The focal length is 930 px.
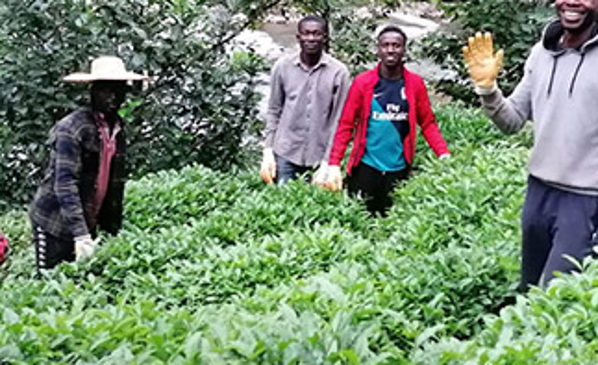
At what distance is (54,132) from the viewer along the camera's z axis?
5393 millimetres

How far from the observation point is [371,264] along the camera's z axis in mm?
4807

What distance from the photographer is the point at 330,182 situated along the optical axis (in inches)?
275

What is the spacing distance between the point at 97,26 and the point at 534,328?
7.41m

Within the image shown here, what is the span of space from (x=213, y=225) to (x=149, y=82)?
410 centimetres

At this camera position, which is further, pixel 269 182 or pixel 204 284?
pixel 269 182

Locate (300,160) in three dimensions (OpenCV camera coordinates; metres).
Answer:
(0.02, -0.18, 7.73)

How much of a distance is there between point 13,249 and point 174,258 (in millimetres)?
3979

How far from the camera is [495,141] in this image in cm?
1017

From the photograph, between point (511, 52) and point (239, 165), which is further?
point (511, 52)

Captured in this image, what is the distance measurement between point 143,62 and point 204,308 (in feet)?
20.5

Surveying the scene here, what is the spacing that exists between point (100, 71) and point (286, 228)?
1.71m

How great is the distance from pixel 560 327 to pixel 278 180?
16.0 ft

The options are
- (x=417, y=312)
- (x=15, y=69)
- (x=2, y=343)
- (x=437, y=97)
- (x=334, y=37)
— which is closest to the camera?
(x=2, y=343)

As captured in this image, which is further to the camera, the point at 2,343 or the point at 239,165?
the point at 239,165

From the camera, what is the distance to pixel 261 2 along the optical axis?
10.9m

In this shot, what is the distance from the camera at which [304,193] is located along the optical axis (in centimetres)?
685

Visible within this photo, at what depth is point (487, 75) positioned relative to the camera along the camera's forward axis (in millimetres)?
4646

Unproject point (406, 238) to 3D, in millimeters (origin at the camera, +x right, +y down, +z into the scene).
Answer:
(662, 343, 5689)

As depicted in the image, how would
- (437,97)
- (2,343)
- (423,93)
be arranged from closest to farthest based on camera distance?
(2,343) → (423,93) → (437,97)

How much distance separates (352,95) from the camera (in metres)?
7.09

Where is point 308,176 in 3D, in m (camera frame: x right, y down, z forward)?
(0.08, -0.04, 7.68)

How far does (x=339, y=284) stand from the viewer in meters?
4.06
